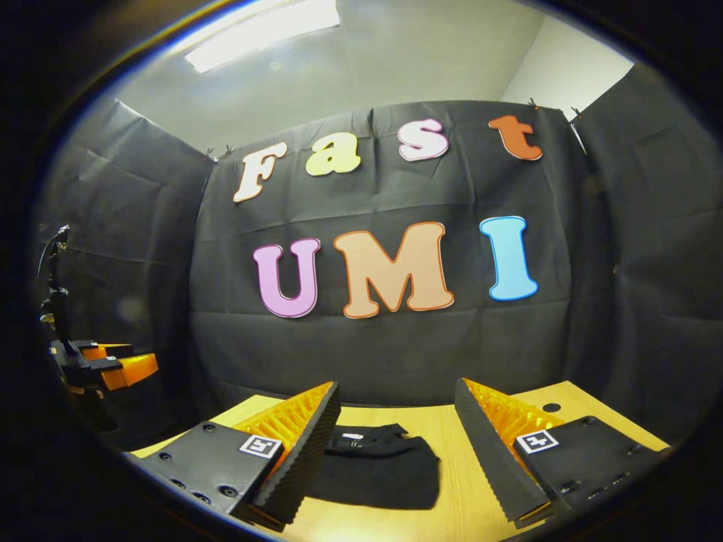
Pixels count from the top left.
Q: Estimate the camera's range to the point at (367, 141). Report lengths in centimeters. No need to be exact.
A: 85
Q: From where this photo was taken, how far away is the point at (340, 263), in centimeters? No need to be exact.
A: 79
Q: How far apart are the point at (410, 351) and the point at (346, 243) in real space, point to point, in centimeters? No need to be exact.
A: 43
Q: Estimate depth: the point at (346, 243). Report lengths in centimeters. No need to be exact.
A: 79
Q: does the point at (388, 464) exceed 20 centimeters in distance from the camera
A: yes
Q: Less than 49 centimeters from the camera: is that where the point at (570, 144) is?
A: no
